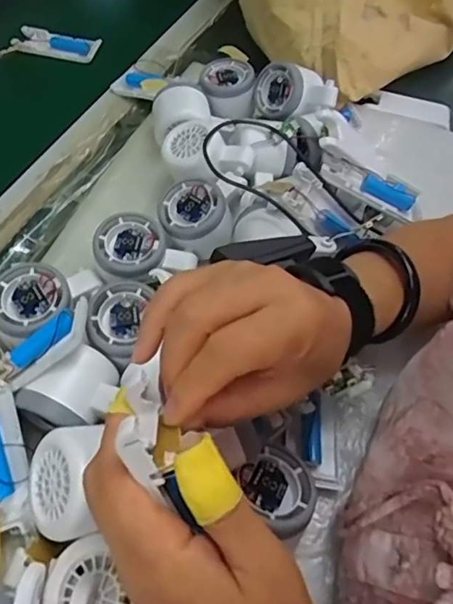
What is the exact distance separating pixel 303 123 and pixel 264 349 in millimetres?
310

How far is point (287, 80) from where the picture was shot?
1.666ft

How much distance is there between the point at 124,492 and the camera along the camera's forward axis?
23.6 centimetres

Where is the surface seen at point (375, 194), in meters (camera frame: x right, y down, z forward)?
(0.137, -0.101, 0.489)

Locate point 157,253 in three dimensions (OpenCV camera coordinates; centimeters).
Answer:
(-5.5, -4.0, 42.7)

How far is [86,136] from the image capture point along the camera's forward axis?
53.8 cm

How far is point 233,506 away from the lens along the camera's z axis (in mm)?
237

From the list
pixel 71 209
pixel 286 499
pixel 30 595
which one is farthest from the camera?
pixel 71 209

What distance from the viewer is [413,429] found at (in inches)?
13.58

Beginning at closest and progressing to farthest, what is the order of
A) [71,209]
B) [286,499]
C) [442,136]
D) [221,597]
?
[221,597] → [286,499] → [71,209] → [442,136]

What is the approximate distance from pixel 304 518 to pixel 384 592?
0.169ft

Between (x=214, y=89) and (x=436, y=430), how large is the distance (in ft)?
1.215

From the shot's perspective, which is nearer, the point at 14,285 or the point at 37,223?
the point at 14,285

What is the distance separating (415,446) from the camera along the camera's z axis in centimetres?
33.8

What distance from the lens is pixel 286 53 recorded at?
0.582 meters

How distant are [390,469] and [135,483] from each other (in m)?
0.174

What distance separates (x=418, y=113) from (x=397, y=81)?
2.21 inches

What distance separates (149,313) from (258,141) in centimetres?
25.5

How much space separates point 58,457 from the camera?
0.326 meters

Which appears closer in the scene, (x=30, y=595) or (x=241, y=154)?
(x=30, y=595)

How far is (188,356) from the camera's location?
0.251m

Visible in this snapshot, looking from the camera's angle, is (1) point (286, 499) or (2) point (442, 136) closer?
(1) point (286, 499)

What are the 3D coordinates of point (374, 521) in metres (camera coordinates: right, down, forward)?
(0.083, 0.120, 0.336)
